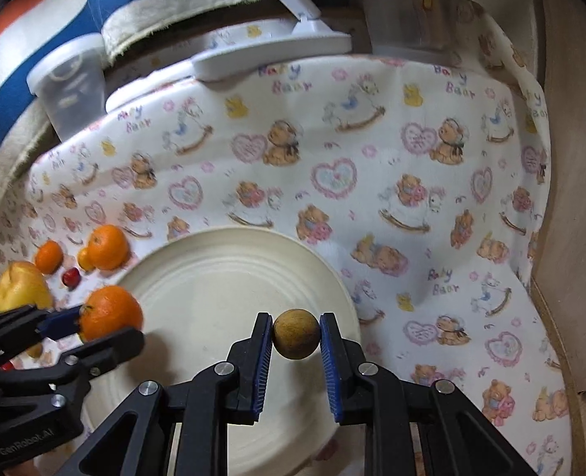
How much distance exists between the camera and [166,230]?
237 millimetres

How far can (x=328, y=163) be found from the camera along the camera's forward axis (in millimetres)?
191

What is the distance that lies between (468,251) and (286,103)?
7.75 inches

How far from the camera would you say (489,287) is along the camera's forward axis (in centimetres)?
18.1

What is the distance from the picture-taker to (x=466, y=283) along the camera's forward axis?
189 millimetres

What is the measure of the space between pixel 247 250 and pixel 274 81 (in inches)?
5.12

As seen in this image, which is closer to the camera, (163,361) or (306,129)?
(163,361)

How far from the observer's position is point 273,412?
11.5 centimetres

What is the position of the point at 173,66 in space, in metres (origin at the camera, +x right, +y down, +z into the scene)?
(-0.120, -0.175, 0.193)

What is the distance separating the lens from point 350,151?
0.184 m

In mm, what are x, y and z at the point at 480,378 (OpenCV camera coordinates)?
(126, 91, 115)

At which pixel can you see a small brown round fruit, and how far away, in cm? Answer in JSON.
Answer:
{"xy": [296, 335], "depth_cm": 10.7}

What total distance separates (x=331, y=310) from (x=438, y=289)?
0.110m

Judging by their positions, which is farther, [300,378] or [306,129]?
[306,129]

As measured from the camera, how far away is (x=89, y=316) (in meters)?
0.107

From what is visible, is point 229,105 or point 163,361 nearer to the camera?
point 163,361

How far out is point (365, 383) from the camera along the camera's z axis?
0.070 metres

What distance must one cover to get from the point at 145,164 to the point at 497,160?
312 mm
